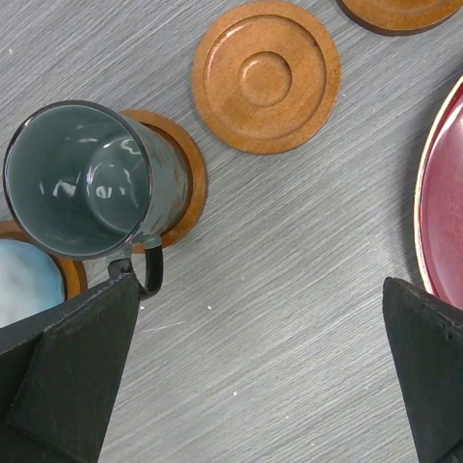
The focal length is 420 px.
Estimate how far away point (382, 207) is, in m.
0.311
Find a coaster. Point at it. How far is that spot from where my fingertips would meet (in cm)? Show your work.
Where the fingertips would meet: pixel (258, 284), depth ≈ 14.9 cm
Coaster: pixel (267, 62), depth ≈ 30.4 cm
Forward = object depth - fingertip depth = 30.4 - 14.9 = 15.5 cm
Right of the fingertips ≈ 0.4 cm
Down from the fingertips ≈ -14.4 cm
Total distance = √(forward² + right² + down²) = √(15.5² + 0.4² + (-14.4)²) = 21.2 cm
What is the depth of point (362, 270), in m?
0.316
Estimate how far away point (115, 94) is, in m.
0.324
